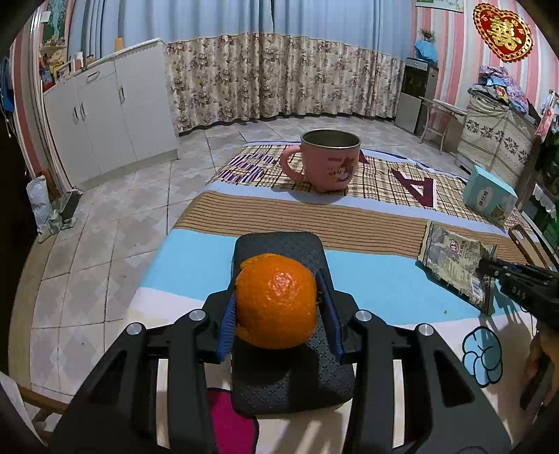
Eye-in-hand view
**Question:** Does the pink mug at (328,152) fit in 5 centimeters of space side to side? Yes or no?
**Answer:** No.

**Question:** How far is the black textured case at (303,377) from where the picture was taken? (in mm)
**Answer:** 111 millimeters.

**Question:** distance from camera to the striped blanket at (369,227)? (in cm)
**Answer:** 23.8 centimeters.

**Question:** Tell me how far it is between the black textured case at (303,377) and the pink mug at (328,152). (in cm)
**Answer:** 22.6 centimeters.

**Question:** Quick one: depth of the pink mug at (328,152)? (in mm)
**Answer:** 239 millimeters.

